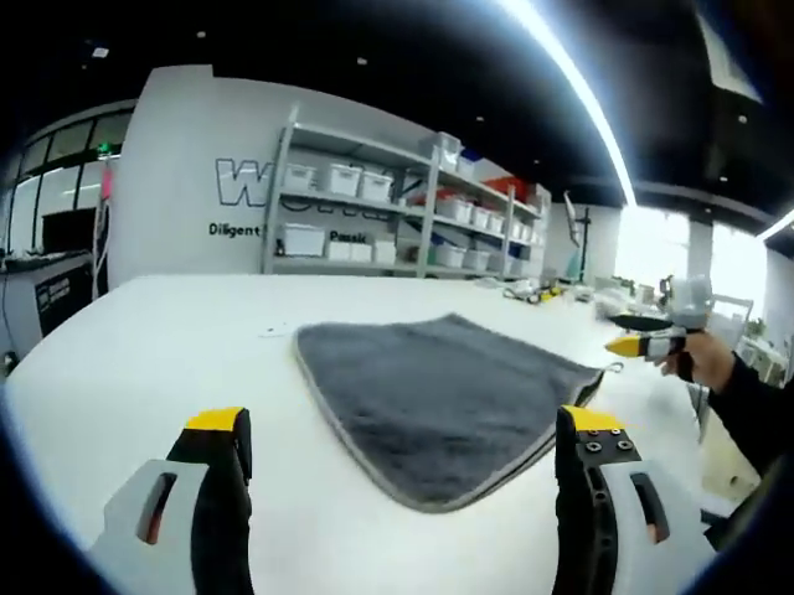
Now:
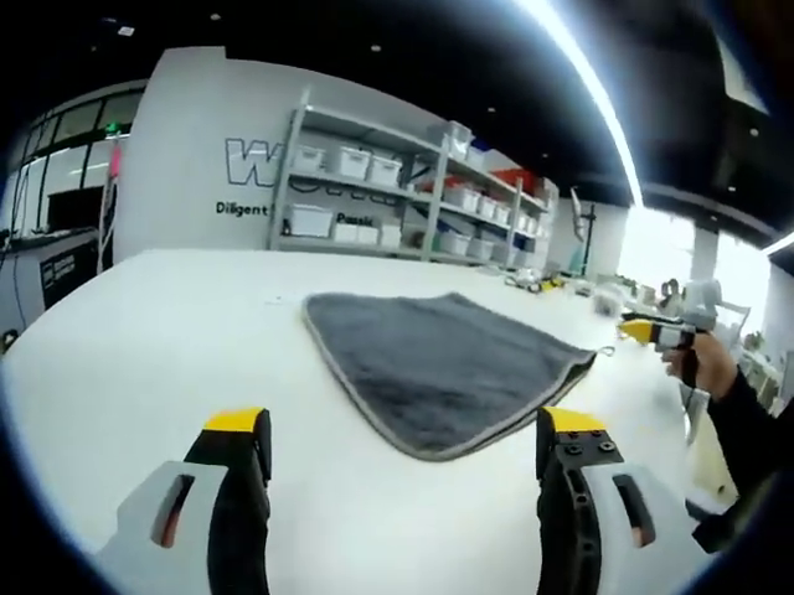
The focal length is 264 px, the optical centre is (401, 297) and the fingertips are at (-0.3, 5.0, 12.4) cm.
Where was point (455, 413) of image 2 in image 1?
[460, 460]
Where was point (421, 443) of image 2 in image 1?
[424, 495]
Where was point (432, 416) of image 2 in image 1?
[435, 466]
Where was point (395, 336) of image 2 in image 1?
[391, 369]
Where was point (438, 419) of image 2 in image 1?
[441, 469]
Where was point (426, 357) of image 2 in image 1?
[425, 394]
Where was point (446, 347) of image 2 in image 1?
[445, 378]
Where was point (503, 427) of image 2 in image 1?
[511, 468]
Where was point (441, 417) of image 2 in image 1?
[444, 466]
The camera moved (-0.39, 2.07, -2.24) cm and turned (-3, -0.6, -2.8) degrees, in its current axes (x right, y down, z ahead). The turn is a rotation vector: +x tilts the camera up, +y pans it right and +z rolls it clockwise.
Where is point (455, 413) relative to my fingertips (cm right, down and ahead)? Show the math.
Match in image 1: (460, 460)
Lens distortion: too large to triangulate
Depth ~ 19.3 cm
Right of the camera ~ 4.3 cm
Down from the camera ~ 9.2 cm
Offset = (right, down, depth) - fingertips = (4.3, 9.2, 19.3) - (-0.3, 5.0, 12.4) = (4.6, 4.2, 6.9) cm
Between the fingers? no
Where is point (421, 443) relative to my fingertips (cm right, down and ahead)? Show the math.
Match in image 1: (424, 495)
Lens distortion: too large to triangulate
Depth ~ 16.4 cm
Right of the camera ~ 1.3 cm
Down from the camera ~ 10.1 cm
Offset = (right, down, depth) - fingertips = (1.3, 10.1, 16.4) - (-0.3, 5.0, 12.4) = (1.6, 5.1, 4.0) cm
Between the fingers? no
